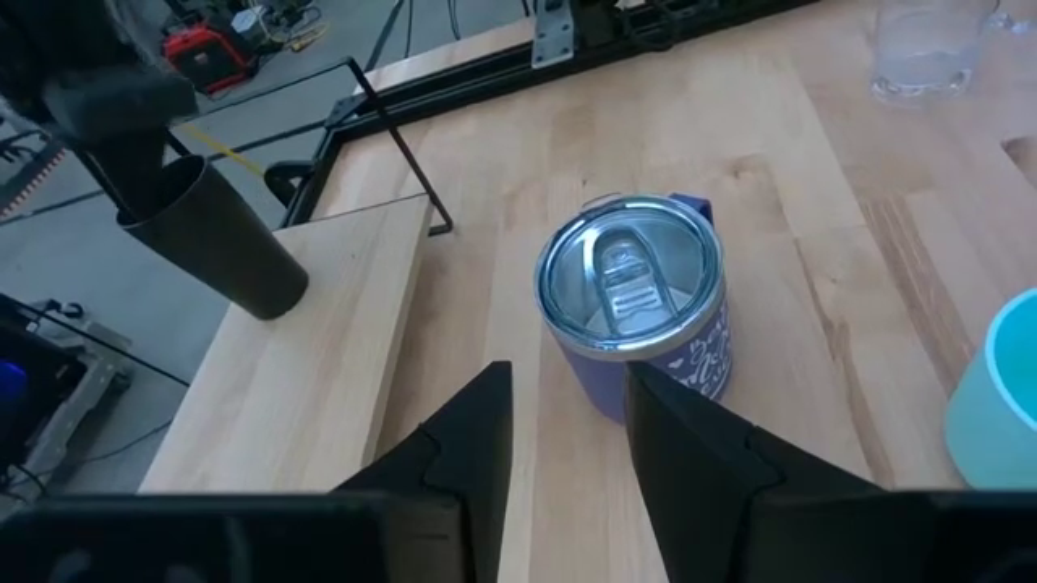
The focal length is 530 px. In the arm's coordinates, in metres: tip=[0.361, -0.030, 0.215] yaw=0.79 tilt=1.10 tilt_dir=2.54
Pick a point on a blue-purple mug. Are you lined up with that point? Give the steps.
Blue-purple mug: at (631, 308)
Where the gripper would land if it went straight down: below the image
Offset right in the image ≈ 0.008 m
Offset up in the image ≈ 0.112 m
Image right, in the arm's axes = (cos(yaw), sin(yaw)) = (cos(0.79), sin(0.79)) = (0.704, 0.710)
Image up, in the arm's axes = (-sin(yaw), cos(yaw)) = (-0.710, 0.704)
Move = offset right · image right + offset up · image up = 0.008 · (0.704, 0.710) + 0.112 · (-0.710, 0.704) = (-0.074, 0.085) m
New position = tip + move = (0.361, -0.030) + (-0.074, 0.085) = (0.287, 0.055) m
Distance to move = √((-0.074)² + 0.085²) = 0.113 m
Lined up (within 0.02 m)? 0.113 ≥ 0.02, so no
